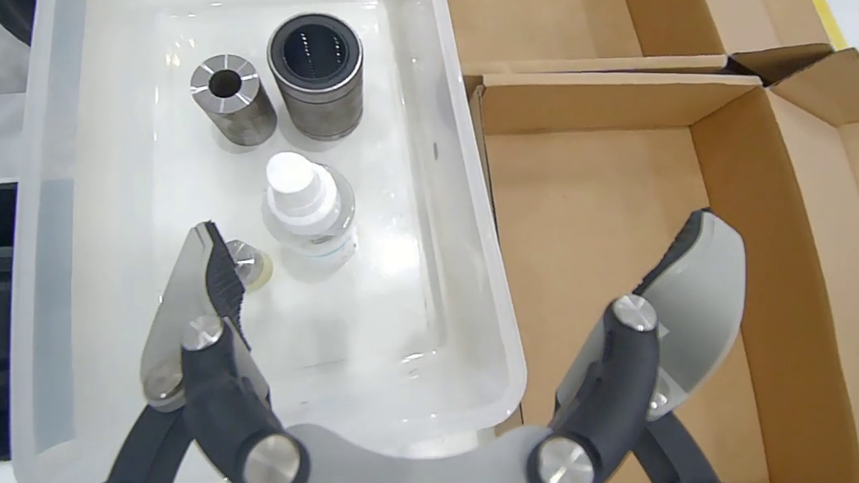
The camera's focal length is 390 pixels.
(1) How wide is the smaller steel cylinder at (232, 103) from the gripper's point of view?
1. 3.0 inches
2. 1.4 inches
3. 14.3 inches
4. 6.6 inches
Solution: 2. 1.4 inches
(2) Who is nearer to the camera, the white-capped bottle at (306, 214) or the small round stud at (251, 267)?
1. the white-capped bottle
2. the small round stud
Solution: 1. the white-capped bottle
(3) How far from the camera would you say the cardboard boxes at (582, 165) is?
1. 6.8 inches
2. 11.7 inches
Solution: 2. 11.7 inches
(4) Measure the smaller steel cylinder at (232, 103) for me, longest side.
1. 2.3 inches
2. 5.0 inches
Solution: 1. 2.3 inches
